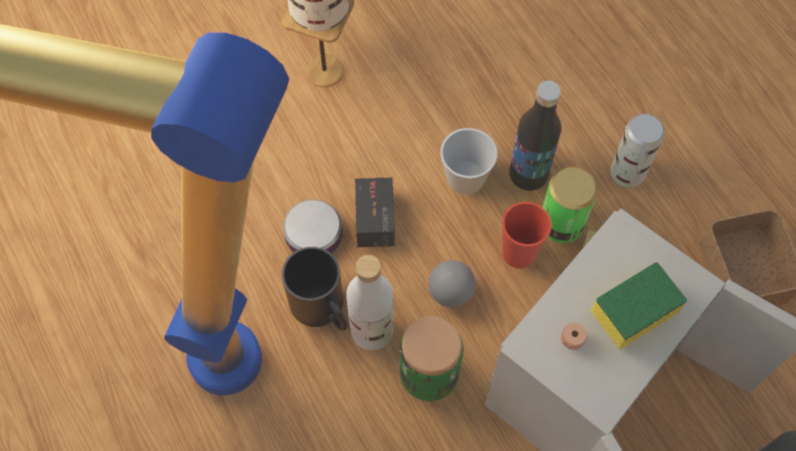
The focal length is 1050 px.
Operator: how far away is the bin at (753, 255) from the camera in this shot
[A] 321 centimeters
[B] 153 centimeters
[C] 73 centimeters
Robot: B
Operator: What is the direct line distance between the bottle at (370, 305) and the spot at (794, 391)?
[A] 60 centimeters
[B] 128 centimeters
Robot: A
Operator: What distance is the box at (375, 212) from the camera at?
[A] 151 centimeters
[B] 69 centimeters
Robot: A
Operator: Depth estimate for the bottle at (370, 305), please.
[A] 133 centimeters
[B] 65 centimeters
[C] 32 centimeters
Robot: A
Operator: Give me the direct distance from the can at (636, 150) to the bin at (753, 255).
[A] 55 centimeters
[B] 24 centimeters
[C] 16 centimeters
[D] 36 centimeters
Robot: B
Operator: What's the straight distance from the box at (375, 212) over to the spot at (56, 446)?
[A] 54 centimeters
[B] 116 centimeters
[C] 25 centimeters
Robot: A
